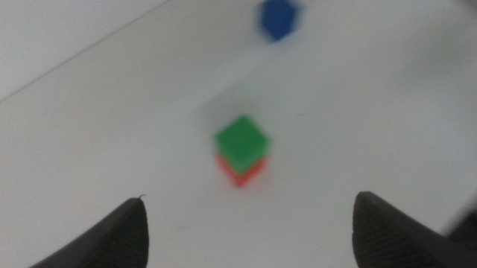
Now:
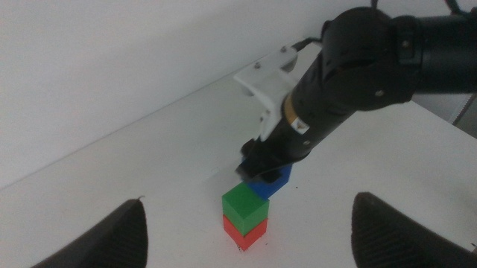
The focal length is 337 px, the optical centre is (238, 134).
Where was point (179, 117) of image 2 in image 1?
[162, 30]
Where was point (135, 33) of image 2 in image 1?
out of view
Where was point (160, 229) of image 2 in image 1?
[148, 166]
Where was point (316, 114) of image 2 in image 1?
moved
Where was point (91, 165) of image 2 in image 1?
[62, 93]
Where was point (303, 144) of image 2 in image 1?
moved
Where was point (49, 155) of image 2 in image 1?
[12, 83]
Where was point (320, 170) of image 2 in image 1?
[326, 94]
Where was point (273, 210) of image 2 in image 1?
[273, 142]
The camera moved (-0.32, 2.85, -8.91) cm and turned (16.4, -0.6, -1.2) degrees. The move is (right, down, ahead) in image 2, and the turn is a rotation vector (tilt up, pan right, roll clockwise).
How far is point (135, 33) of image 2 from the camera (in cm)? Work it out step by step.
In image 1: out of view, so can't triangulate
Estimated depth ≈ 63.7 cm
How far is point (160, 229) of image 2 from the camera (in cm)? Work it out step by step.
In image 1: (148, 166)
Lens distortion: small
Corrected for the turn = (148, 166) rotated by (-16.4, 0.6, 1.2) degrees = (144, 267)
Disparity in y = 267 - 229 = 38 px
Pixels from centre = 267 - 134 = 133 px
Depth = (focal length · move down - pixels from centre · move ahead) / disparity = (337 · 2.85 - 133 · (-8.91)) / 38 = (960.45 - (-1185.03)) / 38 = 2145.48 / 38 = 56.5 cm
